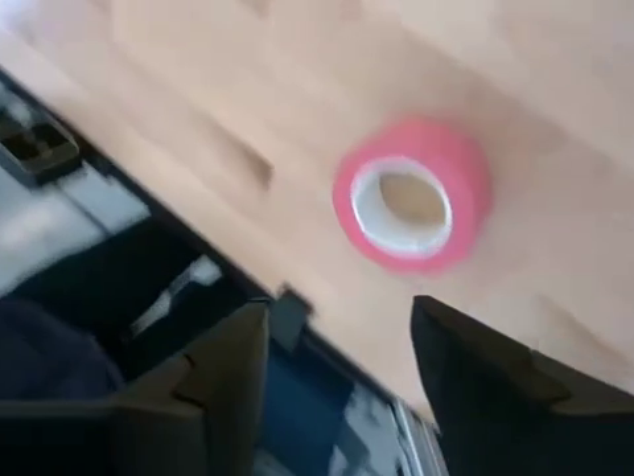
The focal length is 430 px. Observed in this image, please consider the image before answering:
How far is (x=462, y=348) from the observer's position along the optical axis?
8.0 centimetres

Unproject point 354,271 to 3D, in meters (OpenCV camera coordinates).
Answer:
(0.021, 0.020, 0.250)

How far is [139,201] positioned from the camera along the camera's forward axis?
1.103 ft

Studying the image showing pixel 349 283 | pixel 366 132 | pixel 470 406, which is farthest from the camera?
pixel 349 283

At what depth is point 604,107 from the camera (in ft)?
0.48

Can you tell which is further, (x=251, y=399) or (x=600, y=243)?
(x=600, y=243)

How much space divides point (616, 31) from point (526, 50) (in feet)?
0.08

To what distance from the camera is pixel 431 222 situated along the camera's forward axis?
0.20m

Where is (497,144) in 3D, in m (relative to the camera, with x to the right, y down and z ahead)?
(0.071, -0.037, 0.172)

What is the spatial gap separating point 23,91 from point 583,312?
41.8 cm

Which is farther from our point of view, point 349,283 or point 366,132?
point 349,283

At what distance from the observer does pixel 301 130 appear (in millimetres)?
218

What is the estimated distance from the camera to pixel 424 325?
0.317ft

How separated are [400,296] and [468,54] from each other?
0.424ft

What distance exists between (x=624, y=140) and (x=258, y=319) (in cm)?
14.0

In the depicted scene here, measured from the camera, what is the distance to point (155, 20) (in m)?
0.23

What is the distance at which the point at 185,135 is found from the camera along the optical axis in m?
0.27
